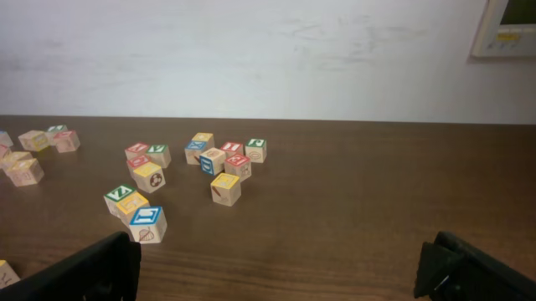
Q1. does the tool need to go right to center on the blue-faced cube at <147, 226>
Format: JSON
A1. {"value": false}

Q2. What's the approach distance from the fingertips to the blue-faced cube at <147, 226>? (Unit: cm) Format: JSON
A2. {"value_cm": 16.7}

